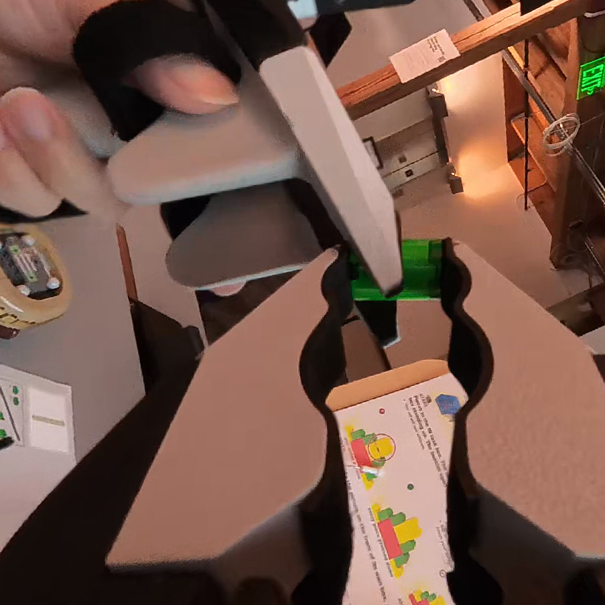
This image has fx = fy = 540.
Q: Distance from the spot at pixel (575, 362) to the spot at pixel (333, 474)?
1. 46 mm
2. 90 mm
A: 1. 46 mm
Q: How far is the spot at pixel (362, 182) beyond the spot at pixel (333, 474) as seen from the camera?
1. 28 mm
2. 53 mm
A: 2. 53 mm
Q: What's the straight distance from the spot at pixel (53, 40) over to the spot at pixel (219, 76)?
1. 11 mm
2. 55 mm
3. 19 mm
4. 32 mm
A: 2. 55 mm
Q: Tell me how far into the scene the spot at pixel (219, 76) sits, measured from the camera.
1. 95 mm
2. 146 mm
A: 2. 146 mm
Q: The spot at pixel (575, 362) and the spot at pixel (53, 40): which of them is farther from the lens?
1. the spot at pixel (575, 362)
2. the spot at pixel (53, 40)
A: 2. the spot at pixel (53, 40)
Q: distance from camera to the spot at pixel (246, 575)?
1. 68 mm
2. 136 mm
A: 1. 68 mm
Q: Guess how far the spot at pixel (137, 192) is from the lens.
1. 88 mm
2. 55 mm
3. 141 mm
4. 224 mm
A: 3. 141 mm
